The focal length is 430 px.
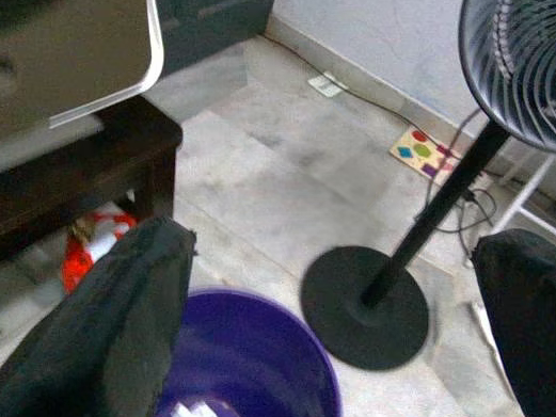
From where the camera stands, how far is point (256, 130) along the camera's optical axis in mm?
1149

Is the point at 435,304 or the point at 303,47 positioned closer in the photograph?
the point at 435,304

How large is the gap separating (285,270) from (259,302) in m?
0.382

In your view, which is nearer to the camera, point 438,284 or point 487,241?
point 487,241

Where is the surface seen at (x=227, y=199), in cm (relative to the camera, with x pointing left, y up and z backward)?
(11.4, 1.9, -99.1)

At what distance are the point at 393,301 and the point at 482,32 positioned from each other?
610mm

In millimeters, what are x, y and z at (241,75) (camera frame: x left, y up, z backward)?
(105, 386, -1273)

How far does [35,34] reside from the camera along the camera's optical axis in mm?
292

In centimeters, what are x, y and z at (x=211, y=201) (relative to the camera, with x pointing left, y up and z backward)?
(14.8, 1.6, -97.9)

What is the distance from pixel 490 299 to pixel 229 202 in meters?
0.909

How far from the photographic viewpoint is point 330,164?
1.136m

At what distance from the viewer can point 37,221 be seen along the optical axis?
40.7cm

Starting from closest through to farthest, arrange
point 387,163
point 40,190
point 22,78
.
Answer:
point 22,78, point 40,190, point 387,163

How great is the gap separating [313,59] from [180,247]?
1377mm

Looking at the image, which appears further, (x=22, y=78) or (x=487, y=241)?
(x=22, y=78)

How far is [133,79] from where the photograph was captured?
376 millimetres

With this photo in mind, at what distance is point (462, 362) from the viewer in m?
0.872

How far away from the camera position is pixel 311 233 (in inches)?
38.88

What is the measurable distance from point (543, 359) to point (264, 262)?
0.853 m

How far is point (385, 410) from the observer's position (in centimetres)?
78.7

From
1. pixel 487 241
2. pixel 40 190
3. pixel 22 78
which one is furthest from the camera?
pixel 40 190

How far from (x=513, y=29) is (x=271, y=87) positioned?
0.912 meters

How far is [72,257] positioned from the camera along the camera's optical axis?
28.15 inches
